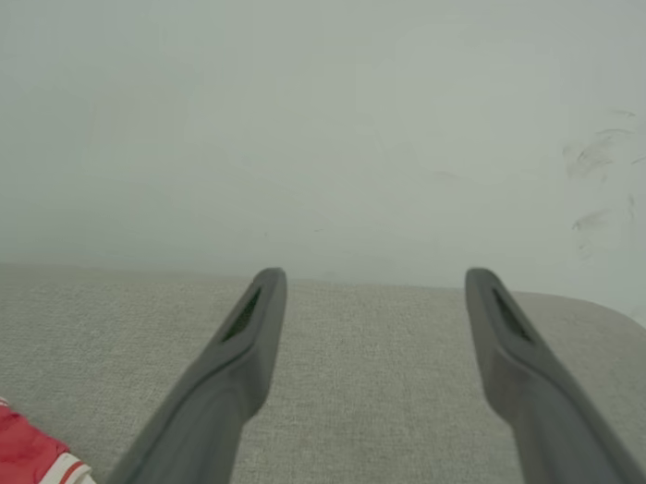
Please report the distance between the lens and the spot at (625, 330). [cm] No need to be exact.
It's roughly 40 cm from the lens.
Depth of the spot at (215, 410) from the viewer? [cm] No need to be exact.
8 cm from the camera.
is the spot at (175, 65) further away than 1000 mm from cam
No
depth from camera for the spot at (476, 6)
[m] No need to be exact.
The depth is 0.50 m.
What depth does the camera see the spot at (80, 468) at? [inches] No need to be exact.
Roughly 9 in from the viewpoint.
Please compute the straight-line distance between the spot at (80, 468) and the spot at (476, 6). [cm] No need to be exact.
I get 55 cm.
